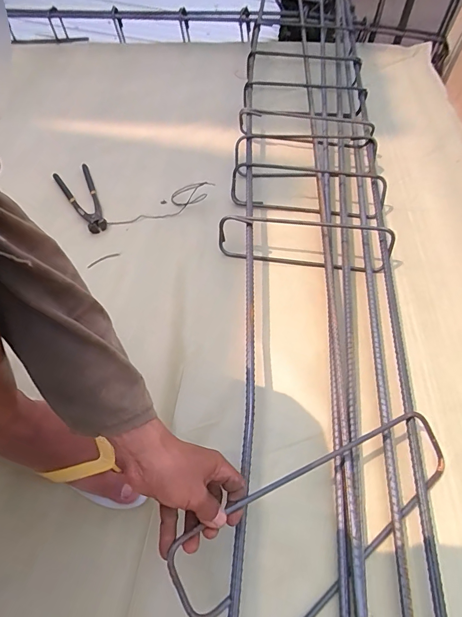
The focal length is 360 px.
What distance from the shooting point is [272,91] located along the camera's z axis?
1.138m

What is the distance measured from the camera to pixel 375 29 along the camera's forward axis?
1.261m

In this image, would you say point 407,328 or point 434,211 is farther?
point 434,211

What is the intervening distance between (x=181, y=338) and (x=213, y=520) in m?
0.284

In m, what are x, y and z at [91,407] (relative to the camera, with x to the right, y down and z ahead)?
(-0.125, 0.089, 0.324)

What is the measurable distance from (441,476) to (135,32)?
1.558m

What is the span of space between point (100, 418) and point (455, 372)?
51.9cm

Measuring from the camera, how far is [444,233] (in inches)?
28.35

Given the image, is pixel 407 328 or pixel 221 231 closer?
pixel 407 328

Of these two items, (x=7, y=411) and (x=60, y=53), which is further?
(x=60, y=53)

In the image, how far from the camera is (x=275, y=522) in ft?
1.441

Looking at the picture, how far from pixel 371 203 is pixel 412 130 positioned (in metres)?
0.450

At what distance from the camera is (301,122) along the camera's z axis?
0.879m

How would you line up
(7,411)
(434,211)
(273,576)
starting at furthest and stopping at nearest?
(434,211) → (273,576) → (7,411)

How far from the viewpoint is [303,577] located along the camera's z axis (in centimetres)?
41.0

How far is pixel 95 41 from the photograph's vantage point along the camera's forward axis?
4.318ft

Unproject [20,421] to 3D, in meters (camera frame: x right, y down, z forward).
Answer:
(-0.229, 0.122, 0.393)

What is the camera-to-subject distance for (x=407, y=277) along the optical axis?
663mm

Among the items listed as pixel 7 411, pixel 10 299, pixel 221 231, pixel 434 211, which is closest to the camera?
pixel 10 299

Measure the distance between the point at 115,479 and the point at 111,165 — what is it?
69.7 centimetres

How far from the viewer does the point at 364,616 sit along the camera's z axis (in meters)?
0.365

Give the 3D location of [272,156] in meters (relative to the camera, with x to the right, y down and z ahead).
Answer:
(0.107, -0.393, 0.938)

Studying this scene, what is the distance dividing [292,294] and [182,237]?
24.2 centimetres
